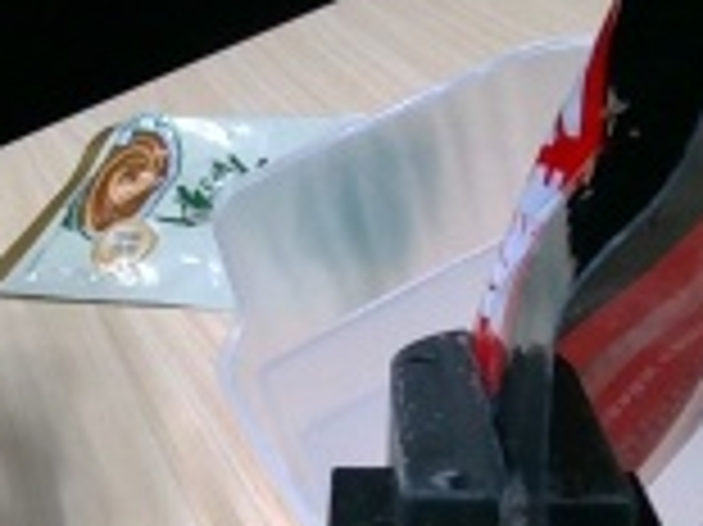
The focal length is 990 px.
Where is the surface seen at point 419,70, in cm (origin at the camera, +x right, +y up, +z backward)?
(3.4, 9.5, -49.9)

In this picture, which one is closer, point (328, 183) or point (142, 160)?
point (328, 183)

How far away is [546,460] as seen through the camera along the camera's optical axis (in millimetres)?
78

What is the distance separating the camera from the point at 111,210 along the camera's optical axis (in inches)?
17.03

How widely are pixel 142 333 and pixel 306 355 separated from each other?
144 mm

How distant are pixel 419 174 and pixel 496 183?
1.07 inches

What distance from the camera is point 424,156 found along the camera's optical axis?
29.5 centimetres

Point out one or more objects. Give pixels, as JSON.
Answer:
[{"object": "red snack packet", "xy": [673, 224]}, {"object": "clear plastic bin", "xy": [369, 192]}]

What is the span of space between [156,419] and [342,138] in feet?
0.41

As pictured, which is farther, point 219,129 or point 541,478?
point 219,129

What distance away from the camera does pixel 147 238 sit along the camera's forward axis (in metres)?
0.42

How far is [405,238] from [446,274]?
0.152 feet

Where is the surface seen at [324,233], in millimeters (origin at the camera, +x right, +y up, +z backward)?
(-8, 8, -291)

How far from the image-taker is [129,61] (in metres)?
1.07

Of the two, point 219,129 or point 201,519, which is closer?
point 201,519

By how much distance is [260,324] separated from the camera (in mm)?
286

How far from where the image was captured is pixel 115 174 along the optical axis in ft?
1.47

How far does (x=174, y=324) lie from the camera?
1.247 ft
